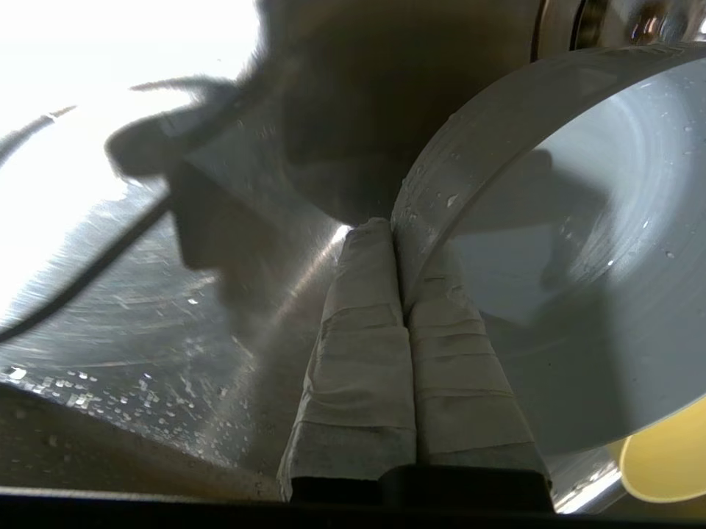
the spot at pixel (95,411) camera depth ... 0.194 m.
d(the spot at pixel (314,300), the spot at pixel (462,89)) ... 0.108 m.
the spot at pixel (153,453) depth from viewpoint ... 0.209 m.
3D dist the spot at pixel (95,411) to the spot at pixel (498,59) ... 0.216 m.
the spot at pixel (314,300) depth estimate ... 0.213 m.
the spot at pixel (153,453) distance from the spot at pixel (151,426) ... 0.018 m.
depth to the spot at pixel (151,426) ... 0.200 m.
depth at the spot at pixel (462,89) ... 0.186 m.
